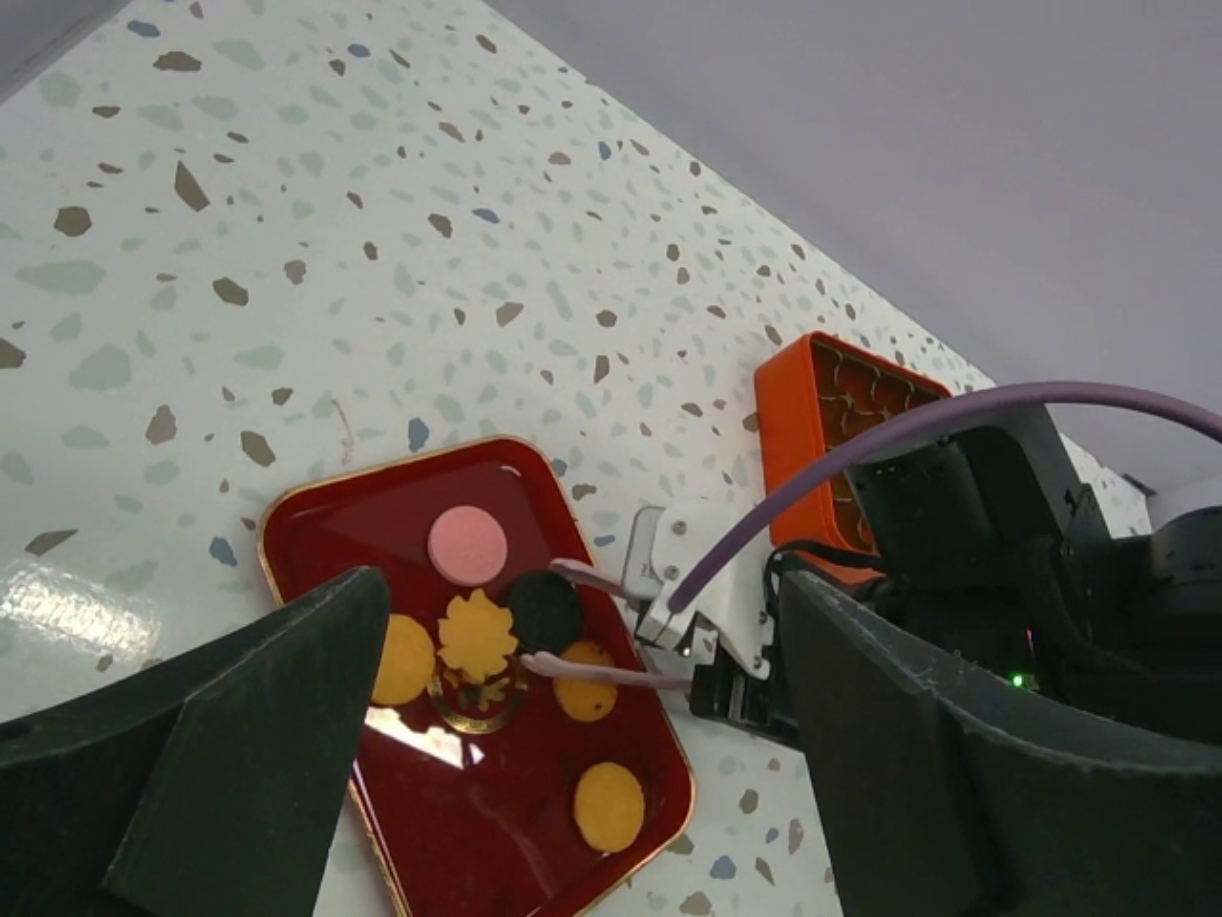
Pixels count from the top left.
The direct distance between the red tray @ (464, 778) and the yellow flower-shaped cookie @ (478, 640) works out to 6.6 centimetres.
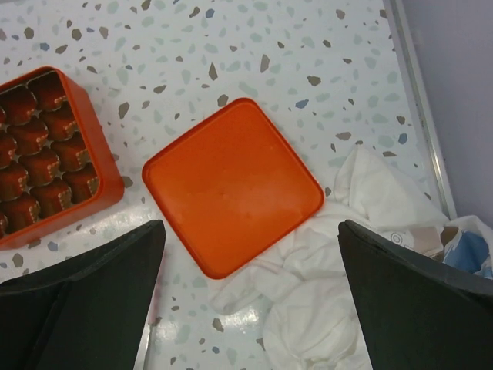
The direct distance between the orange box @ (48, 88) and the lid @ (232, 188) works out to 26.6 centimetres.
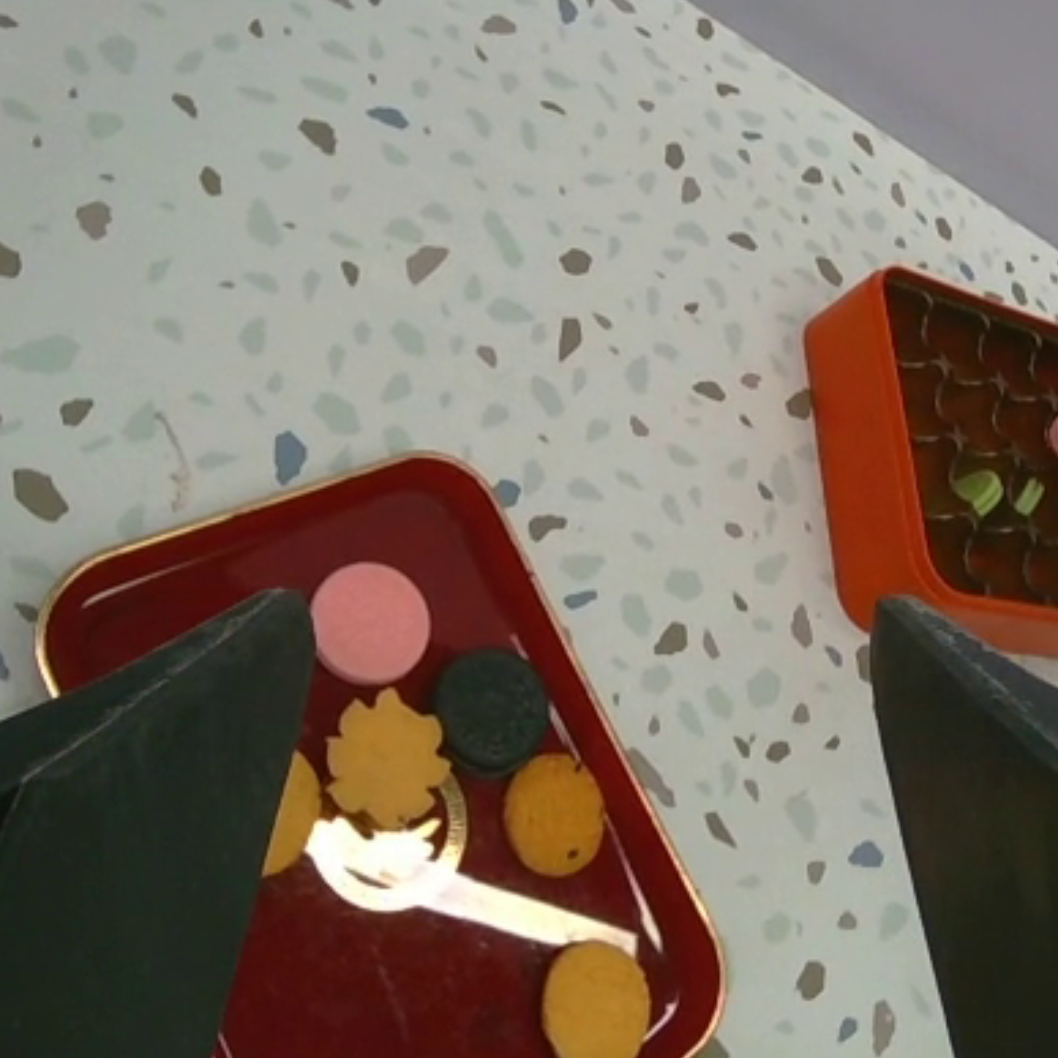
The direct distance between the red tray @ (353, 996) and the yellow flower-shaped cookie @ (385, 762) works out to 7.2 centimetres.
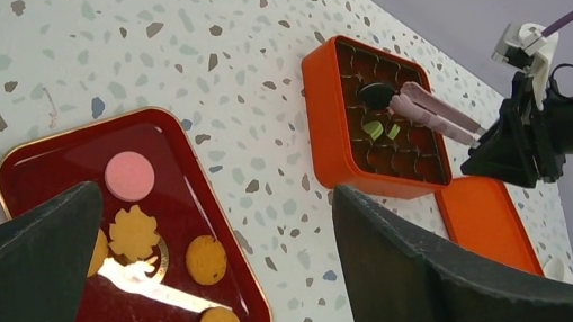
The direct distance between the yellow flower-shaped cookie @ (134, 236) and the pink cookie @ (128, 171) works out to 5.8 centimetres.
